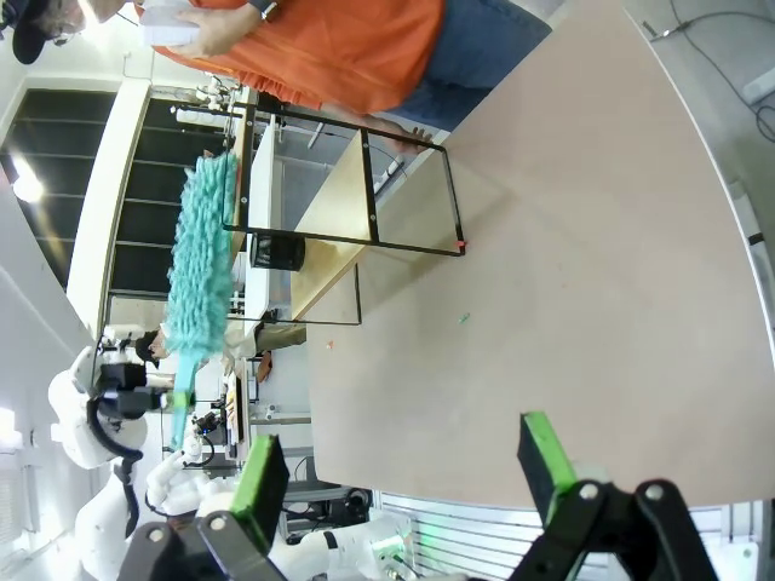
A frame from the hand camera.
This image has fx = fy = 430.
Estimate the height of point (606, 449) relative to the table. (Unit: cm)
0.0
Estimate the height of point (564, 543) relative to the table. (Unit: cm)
33.4
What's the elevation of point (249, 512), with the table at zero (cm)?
38.7
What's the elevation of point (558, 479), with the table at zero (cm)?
31.8
